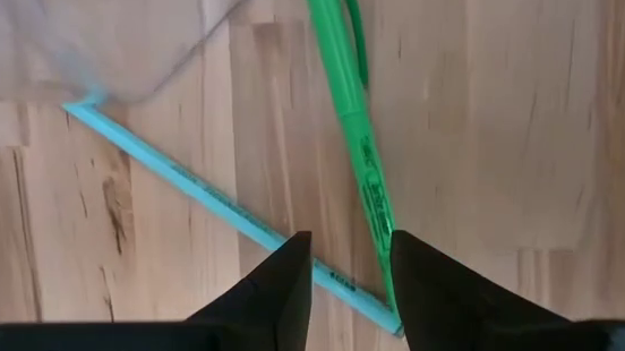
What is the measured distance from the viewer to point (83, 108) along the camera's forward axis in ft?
0.494

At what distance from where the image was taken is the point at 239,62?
0.144 meters

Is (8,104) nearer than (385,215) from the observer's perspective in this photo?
No

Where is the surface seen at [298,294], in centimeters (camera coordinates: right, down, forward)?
(-0.3, 2.5, 7.7)

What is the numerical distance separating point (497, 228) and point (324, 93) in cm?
8.3

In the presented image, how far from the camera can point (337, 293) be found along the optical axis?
0.141 m

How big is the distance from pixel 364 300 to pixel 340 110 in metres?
0.073

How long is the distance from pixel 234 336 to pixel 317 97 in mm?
114

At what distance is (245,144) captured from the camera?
14.6 centimetres

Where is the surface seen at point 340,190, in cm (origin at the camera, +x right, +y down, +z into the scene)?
(1.1, 0.6, 14.2)

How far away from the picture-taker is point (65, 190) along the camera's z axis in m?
0.156

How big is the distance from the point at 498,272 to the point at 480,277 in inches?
2.90

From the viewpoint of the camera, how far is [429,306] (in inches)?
3.00

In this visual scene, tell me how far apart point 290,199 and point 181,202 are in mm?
45

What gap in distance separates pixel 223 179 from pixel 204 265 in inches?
1.43

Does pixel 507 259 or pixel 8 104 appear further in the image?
pixel 8 104

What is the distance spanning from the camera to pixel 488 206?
5.35 inches

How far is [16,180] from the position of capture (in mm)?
159

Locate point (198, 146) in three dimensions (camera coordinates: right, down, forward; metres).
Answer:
(-0.045, -0.011, 0.148)

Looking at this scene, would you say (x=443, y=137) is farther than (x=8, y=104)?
No

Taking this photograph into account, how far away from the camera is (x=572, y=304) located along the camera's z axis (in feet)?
0.439
